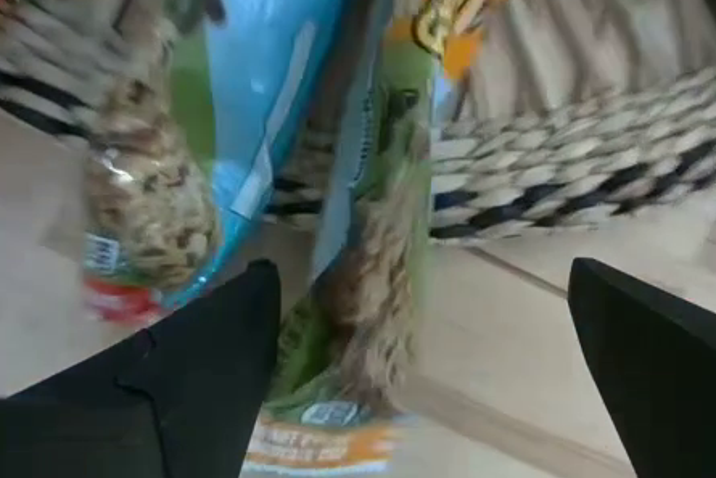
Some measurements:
Suppose someone pokes the blue bar at (200, 103) so it slides left in the picture; does it go toward the centre or away from the centre of the frame?
[A] away from the centre [B] toward the centre
A
Would the green-and-tan bar at (359, 313) have to move leftward in the image to sit directly above or below the blue bar at (200, 103)?
[A] no [B] yes
B
